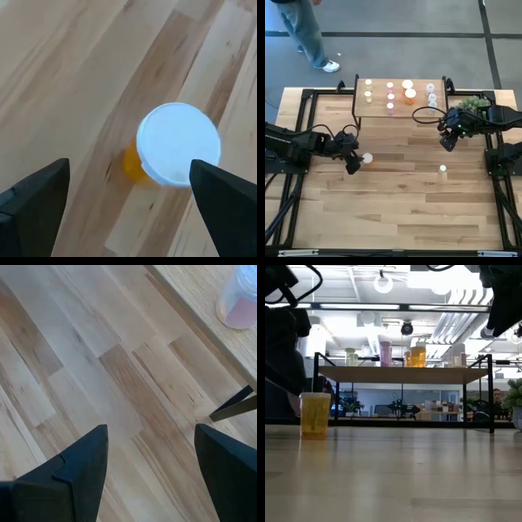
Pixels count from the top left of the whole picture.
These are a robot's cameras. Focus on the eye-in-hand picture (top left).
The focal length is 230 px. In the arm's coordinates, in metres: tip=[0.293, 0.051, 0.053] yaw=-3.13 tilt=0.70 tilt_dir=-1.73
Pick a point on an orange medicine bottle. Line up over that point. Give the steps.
Orange medicine bottle: pixel (178, 145)
Spot straight below the gripper: (113, 186)
Offset right in the image ≈ 0.022 m
Offset up in the image ≈ 0.013 m
Image right, in the arm's axes = (cos(yaw), sin(yaw)) = (cos(-3.13), sin(-3.13)) = (-1.000, -0.012)
Image up, in the arm's axes = (-sin(yaw), cos(yaw)) = (0.012, -1.000)
Move = offset right × image right + offset up × image up = 0.022 × (-1.000, -0.012) + 0.013 × (0.012, -1.000) = (-0.022, -0.013) m
Target = tip + move = (0.293, 0.051) + (-0.022, -0.013) = (0.271, 0.038) m
Length of the move = √((-0.022)² + (-0.013)²) = 0.026 m
Lined up before moving (within 0.02 m)? 0.026 ≥ 0.02, so no
